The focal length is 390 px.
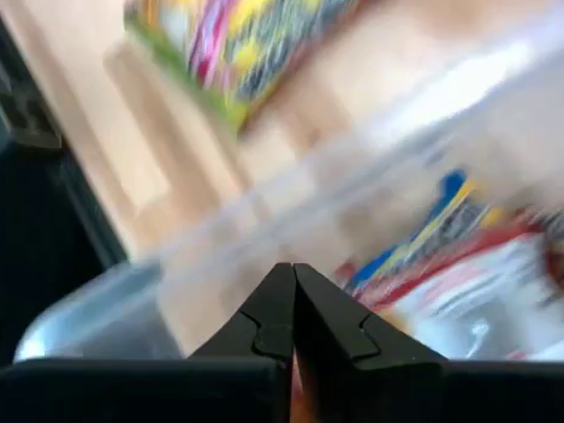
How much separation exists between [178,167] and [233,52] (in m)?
0.089

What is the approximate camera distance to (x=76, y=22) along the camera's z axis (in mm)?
287

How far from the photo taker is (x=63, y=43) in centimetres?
28.8

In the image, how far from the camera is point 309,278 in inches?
3.73

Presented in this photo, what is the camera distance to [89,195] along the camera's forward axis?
0.938 feet

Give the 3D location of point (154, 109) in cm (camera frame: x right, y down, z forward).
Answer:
(-9.2, -7.3, 27.7)

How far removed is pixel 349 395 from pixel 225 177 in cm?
22.0

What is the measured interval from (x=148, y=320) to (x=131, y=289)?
2.6 centimetres

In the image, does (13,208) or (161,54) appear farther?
(13,208)

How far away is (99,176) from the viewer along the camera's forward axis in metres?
0.284

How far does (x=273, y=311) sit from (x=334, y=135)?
19.9 centimetres

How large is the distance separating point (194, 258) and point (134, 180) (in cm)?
7.3

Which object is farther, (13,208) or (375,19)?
(13,208)

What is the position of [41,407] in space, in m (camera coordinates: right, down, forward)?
(-0.023, 0.018, 0.035)

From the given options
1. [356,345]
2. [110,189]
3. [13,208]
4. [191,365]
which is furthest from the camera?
[13,208]

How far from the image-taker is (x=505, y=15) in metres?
0.242

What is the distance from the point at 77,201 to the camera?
11.30 inches

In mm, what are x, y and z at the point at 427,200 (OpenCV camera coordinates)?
(90, -7, 250)

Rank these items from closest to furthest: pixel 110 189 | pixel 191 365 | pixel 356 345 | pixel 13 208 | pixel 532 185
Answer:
pixel 191 365
pixel 356 345
pixel 532 185
pixel 110 189
pixel 13 208

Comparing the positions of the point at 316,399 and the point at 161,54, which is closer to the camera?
the point at 316,399

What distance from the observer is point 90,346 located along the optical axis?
28.5cm

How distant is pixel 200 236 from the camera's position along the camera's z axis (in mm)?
273

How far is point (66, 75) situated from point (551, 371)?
33.6 cm
